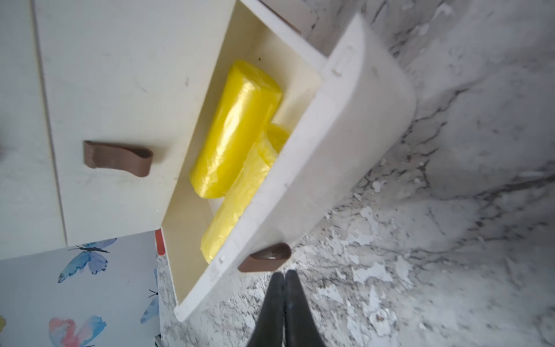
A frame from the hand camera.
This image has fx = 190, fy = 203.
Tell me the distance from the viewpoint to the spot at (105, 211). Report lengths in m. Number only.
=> 0.171
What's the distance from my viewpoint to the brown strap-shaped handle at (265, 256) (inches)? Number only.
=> 5.3
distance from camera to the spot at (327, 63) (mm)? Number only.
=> 70
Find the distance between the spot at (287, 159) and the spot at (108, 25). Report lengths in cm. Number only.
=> 10.3
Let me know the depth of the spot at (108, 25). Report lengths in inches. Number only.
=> 3.6
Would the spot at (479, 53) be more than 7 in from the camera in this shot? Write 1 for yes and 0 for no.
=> 0
